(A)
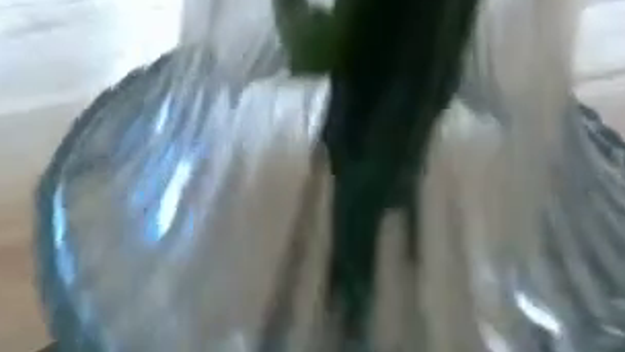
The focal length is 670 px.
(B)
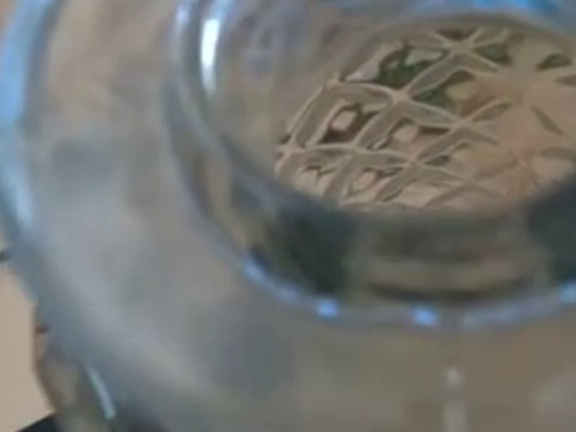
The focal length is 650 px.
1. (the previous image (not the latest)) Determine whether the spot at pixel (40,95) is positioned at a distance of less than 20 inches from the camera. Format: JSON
{"estimate": true}
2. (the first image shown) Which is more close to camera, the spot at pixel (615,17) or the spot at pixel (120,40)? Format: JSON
{"estimate": "spot at pixel (120,40)"}
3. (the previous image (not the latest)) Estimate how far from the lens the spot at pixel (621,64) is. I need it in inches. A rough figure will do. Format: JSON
{"estimate_in": 12}
